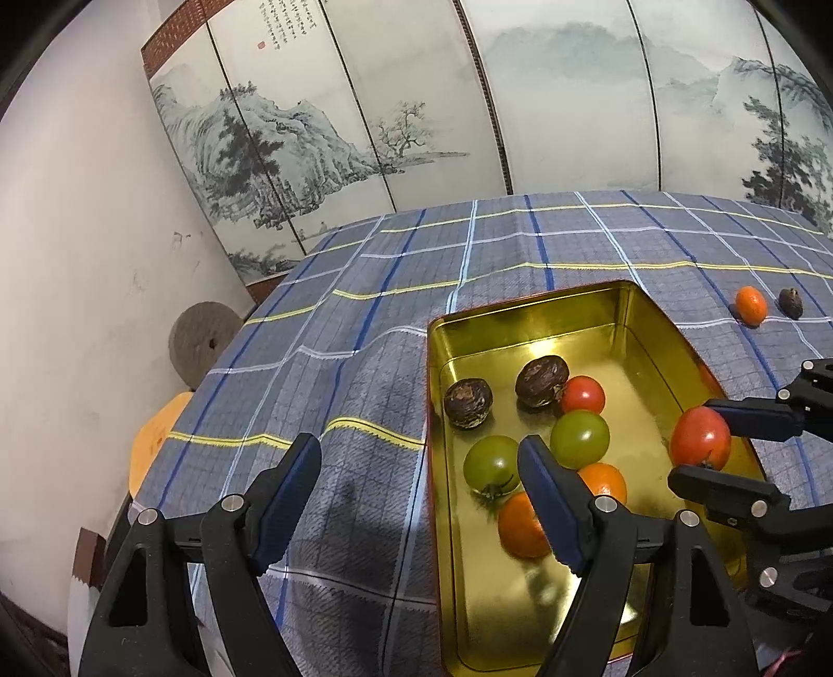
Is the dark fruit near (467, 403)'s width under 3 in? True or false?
true
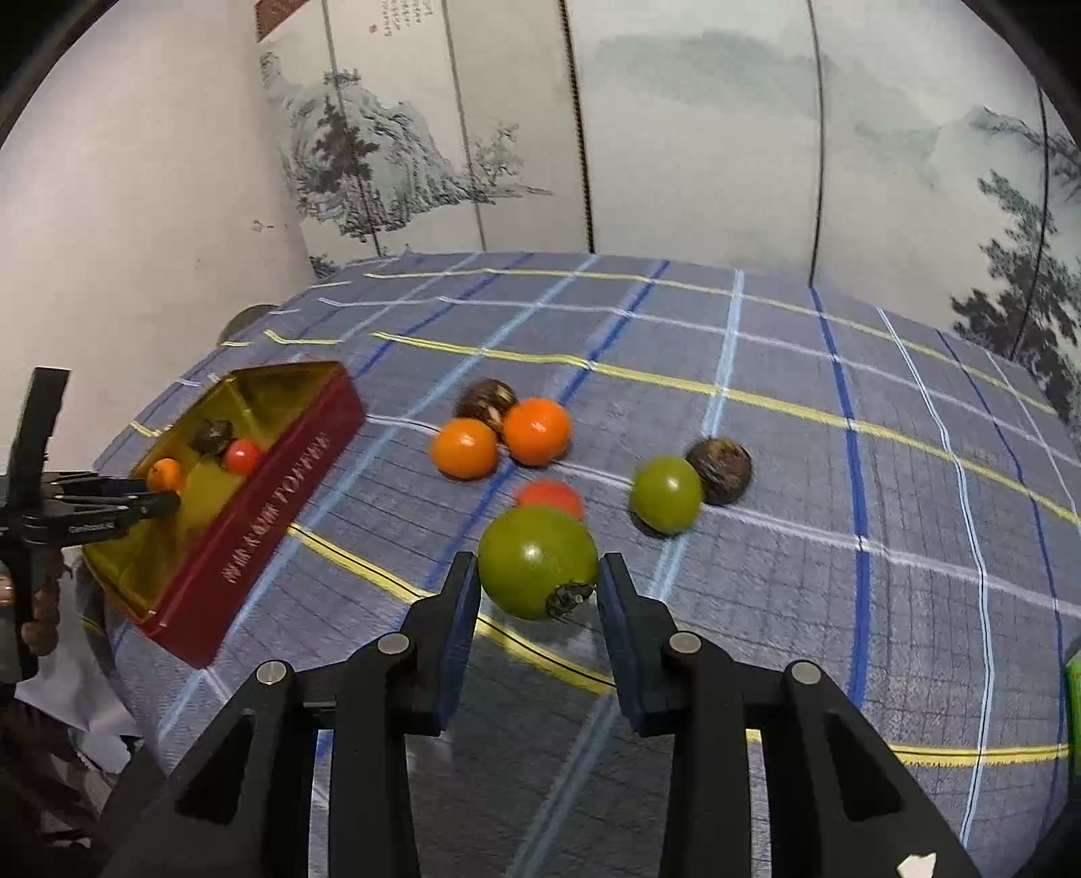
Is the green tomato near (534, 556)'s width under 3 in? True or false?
true
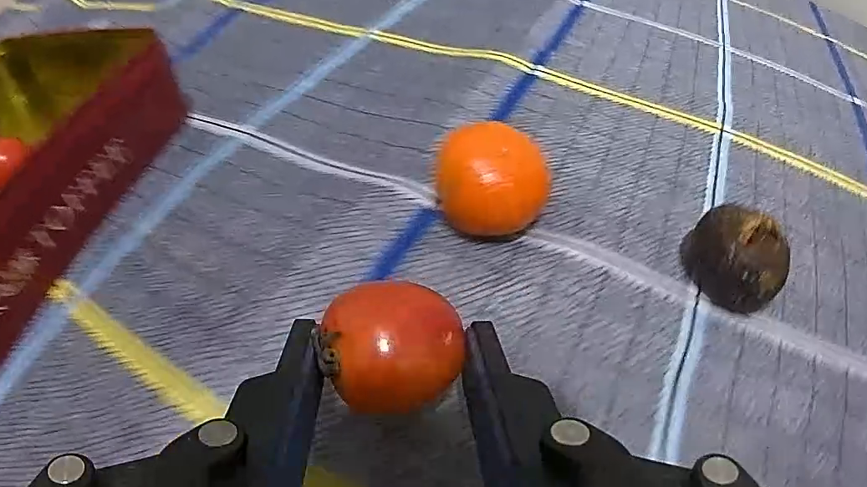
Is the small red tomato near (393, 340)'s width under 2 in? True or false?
true
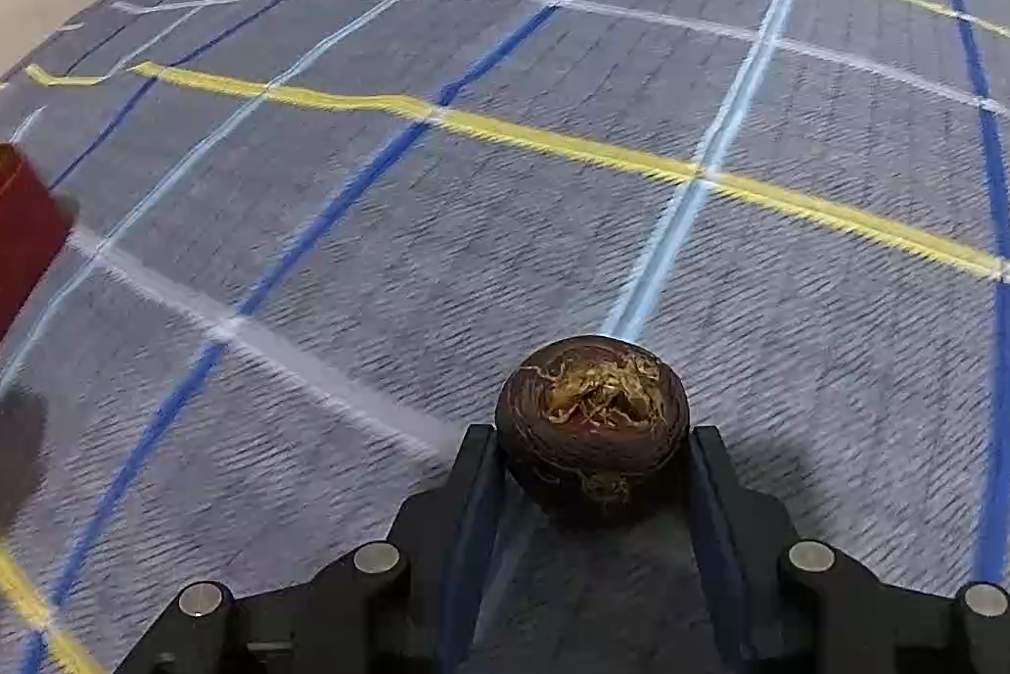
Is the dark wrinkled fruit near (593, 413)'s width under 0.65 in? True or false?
false
